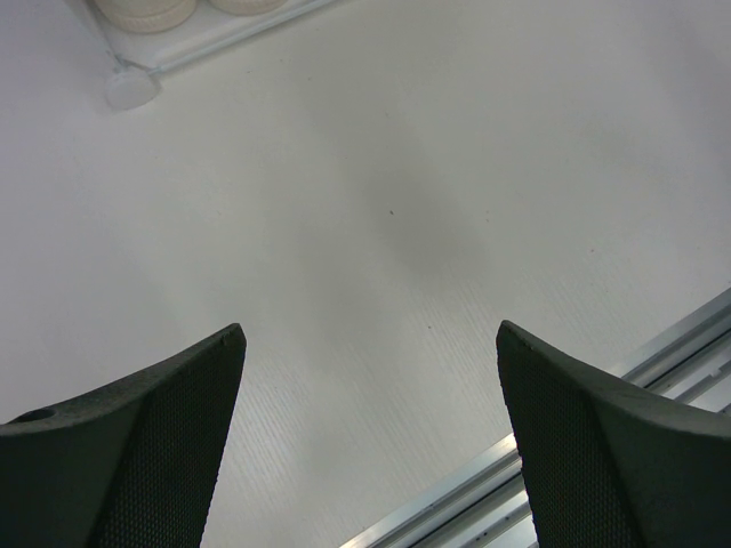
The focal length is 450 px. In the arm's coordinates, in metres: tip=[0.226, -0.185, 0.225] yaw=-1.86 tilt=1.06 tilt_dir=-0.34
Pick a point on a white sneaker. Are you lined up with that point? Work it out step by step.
White sneaker: at (158, 22)
Where the gripper would land if lowered straight down: (345, 345)
Error right in the picture ≈ -0.149 m
Error up in the picture ≈ 0.250 m
Picture right, in the arm's axes = (cos(yaw), sin(yaw)) = (cos(-1.86), sin(-1.86)) = (-0.285, -0.958)
Picture up, in the arm's axes = (-sin(yaw), cos(yaw)) = (0.958, -0.285)
Move = error right × picture right + error up × picture up = -0.149 × (-0.285, -0.958) + 0.250 × (0.958, -0.285) = (0.282, 0.071) m
New position = tip + move = (0.226, -0.185) + (0.282, 0.071) = (0.508, -0.114) m
Length of the move = √(0.282² + 0.071²) = 0.291 m
Lined up (within 0.02 m)? 0.291 ≥ 0.02, so no
